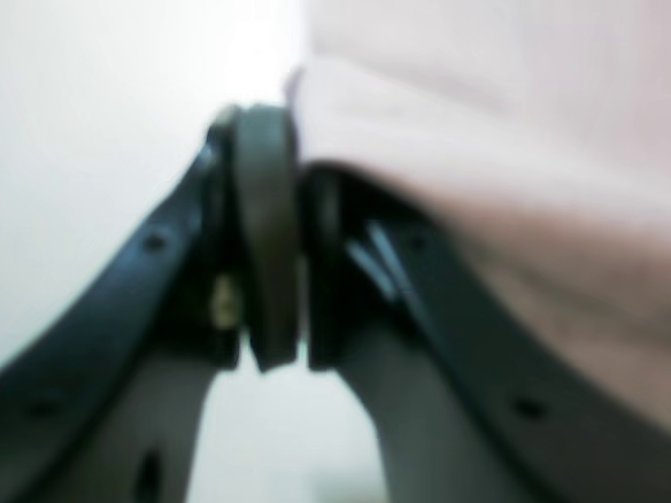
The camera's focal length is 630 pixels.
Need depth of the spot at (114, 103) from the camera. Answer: About 36.2 centimeters
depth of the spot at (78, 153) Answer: About 35.4 centimeters
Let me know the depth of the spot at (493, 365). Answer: About 6.6 centimeters
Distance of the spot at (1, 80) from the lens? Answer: About 39.4 centimeters
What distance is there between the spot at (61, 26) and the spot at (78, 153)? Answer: About 11.0 centimeters
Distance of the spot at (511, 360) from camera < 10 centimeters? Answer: Yes
